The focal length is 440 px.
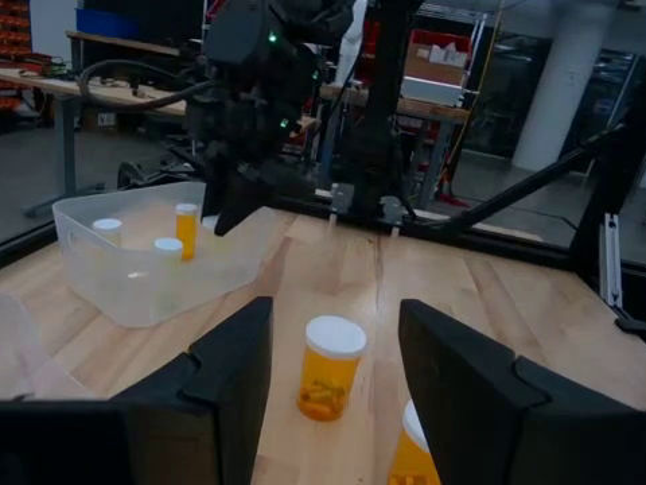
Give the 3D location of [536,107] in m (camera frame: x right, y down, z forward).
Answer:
(2.248, -1.429, 4.696)

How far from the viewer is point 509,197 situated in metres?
0.758

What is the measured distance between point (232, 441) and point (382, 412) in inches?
12.21

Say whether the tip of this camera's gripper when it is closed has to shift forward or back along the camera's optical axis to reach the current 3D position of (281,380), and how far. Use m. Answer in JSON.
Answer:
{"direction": "forward", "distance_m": 0.252}

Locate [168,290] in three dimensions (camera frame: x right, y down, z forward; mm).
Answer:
(-143, 44, 395)

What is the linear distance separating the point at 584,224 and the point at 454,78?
1.579 meters

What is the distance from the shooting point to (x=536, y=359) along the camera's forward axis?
0.476m

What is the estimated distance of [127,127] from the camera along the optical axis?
4647mm

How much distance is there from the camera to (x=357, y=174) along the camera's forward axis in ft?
2.449

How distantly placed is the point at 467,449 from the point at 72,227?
407 mm

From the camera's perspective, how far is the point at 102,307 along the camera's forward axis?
1.303 feet

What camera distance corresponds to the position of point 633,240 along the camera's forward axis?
144.93 inches

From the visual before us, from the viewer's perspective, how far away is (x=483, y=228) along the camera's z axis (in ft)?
2.717

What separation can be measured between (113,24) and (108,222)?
355.6 cm

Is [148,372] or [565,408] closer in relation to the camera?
[565,408]

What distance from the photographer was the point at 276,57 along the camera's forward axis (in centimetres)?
40.1

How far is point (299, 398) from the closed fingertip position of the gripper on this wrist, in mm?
252

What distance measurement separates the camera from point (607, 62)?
4558mm

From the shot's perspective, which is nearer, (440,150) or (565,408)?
(565,408)

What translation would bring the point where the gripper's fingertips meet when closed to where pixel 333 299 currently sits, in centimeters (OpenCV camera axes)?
(0.6, 4.7, 40.6)

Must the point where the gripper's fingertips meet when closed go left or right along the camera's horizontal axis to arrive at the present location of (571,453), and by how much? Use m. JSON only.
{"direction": "right", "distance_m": 0.023}

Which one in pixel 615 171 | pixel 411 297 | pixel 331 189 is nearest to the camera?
pixel 411 297

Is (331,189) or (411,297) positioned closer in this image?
(411,297)

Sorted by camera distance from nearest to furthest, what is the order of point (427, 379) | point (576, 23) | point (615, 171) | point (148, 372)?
point (427, 379), point (148, 372), point (615, 171), point (576, 23)

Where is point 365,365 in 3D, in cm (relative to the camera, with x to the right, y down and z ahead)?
(3.9, 11.5, 40.7)

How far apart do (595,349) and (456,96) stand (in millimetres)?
1734

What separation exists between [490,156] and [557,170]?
466.5 cm
